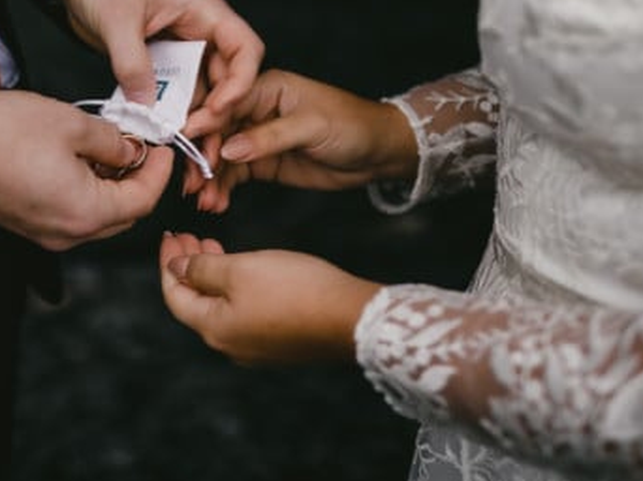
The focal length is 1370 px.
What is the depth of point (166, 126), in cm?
77.7
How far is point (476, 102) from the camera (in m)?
0.888
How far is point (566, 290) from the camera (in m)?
0.707
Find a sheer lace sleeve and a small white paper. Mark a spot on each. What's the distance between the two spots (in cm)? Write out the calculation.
Sheer lace sleeve: at (444, 139), depth ≈ 87.5 cm
Small white paper: at (168, 100), depth ≈ 79.1 cm
Offset in the image plane ≈ 17.9 cm
Depth offset = 87.5 - 79.1 = 8.4 cm
Straight-line distance = √(offset in the image plane² + depth offset²) = √(17.9² + 8.4²) = 19.8 cm
